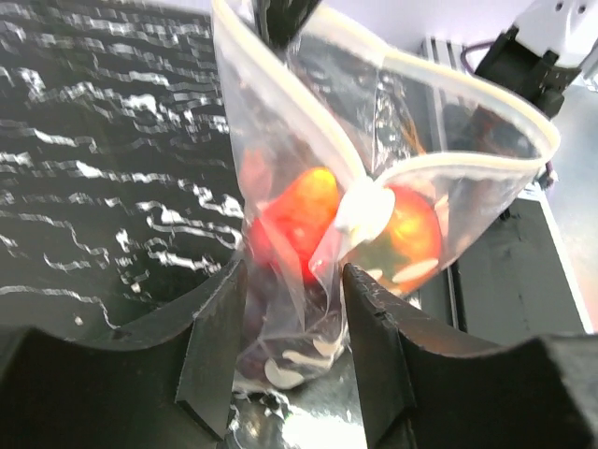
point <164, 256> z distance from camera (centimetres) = 33.5
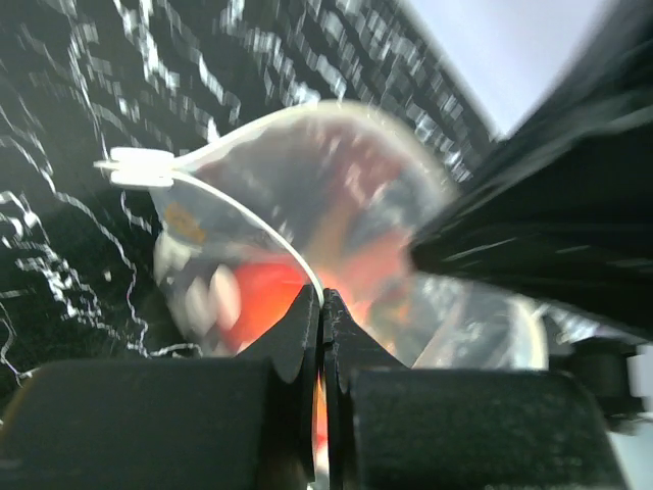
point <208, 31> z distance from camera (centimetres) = 43.3
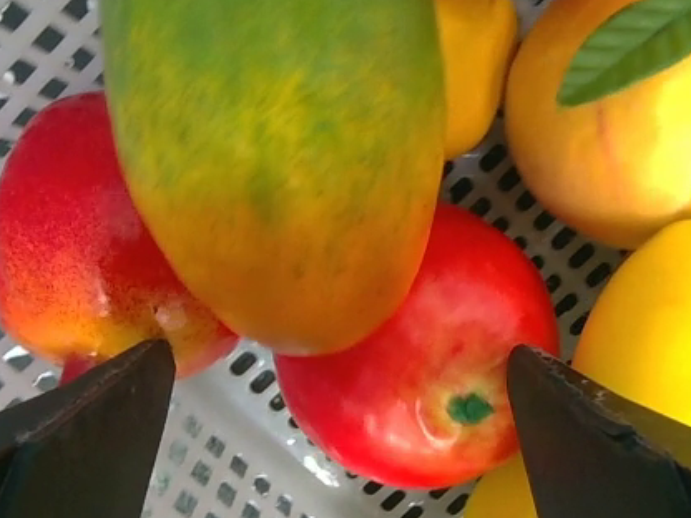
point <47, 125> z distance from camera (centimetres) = 15.1
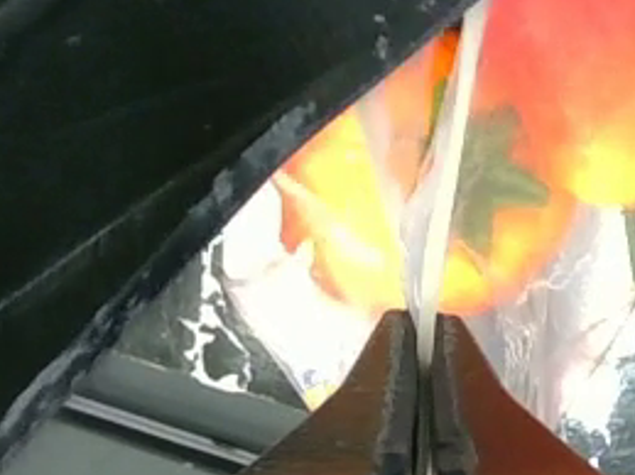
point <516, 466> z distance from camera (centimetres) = 8.7
